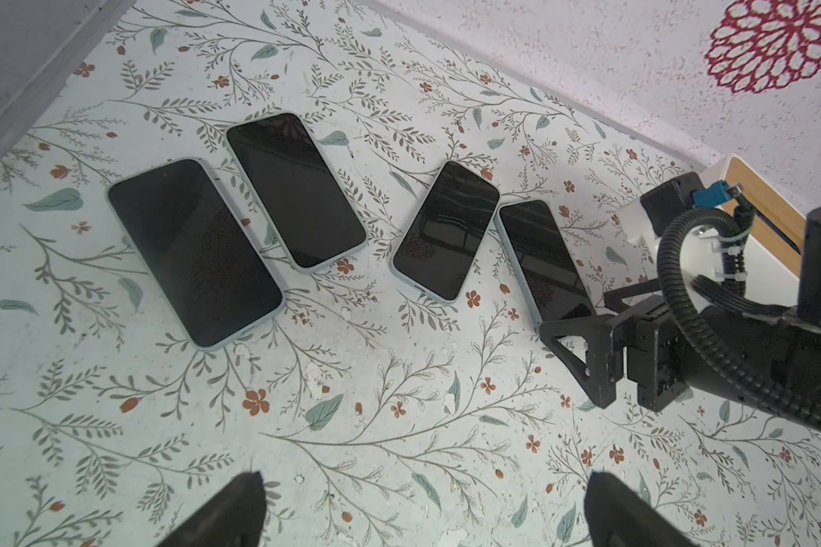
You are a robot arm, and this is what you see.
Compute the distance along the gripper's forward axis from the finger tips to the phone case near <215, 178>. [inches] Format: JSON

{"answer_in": 10.2}

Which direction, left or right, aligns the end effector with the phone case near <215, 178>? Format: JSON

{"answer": "left"}

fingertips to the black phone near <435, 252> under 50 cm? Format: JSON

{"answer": true}

